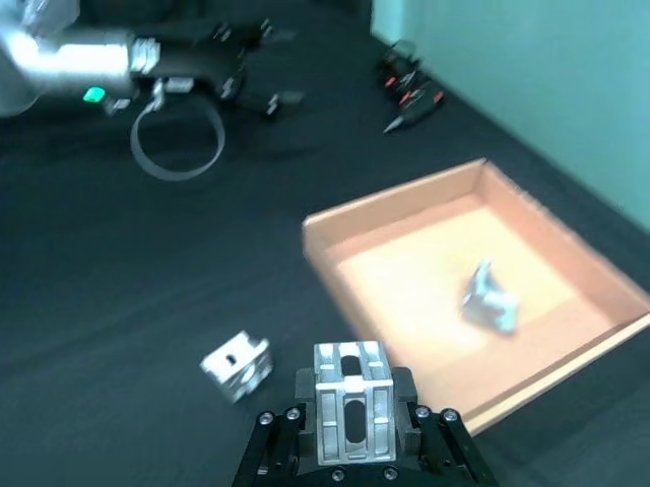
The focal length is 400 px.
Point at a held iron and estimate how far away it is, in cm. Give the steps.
Pixel: (352, 414)
Opposite edges: (316, 404), (393, 401)
Size in pixels = √((393 − 316)² + (404 − 401)²) = 77 px
True size ≈ 2.9 cm
Depth = focal length × true size / size in pixels = 400 × 2.9 / 77 = 15.1 cm
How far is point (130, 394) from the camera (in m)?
0.279
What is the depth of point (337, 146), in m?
0.476
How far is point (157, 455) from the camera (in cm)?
25.5
